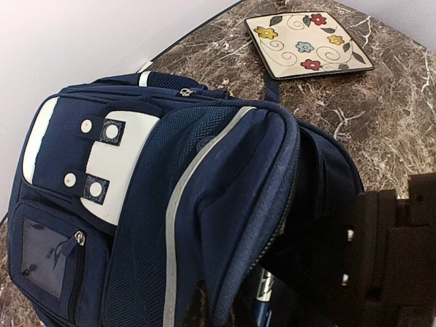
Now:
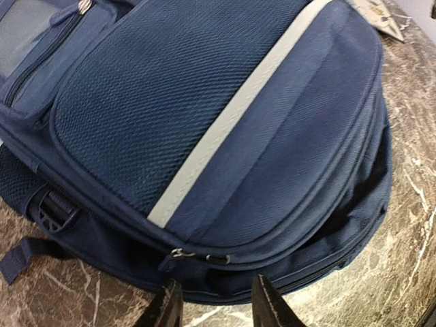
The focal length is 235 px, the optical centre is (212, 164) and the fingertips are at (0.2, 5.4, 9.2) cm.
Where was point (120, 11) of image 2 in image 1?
[108, 244]
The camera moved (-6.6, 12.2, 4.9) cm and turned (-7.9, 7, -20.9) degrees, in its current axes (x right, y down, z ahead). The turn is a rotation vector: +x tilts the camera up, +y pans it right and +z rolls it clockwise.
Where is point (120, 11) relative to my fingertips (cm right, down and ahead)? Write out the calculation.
In image 1: (108, 244)
Lens distortion: too large to triangulate
Estimated depth ≈ 14.2 cm
Right of the camera ≈ -6.9 cm
Down from the camera ≈ -11.5 cm
From the fingertips = (right, down, depth) - fingertips = (-6.9, -11.5, 14.2) - (0.2, 5.4, 9.2) = (-7.1, -16.9, 5.0) cm
Would the fingertips close on that exact spot? no
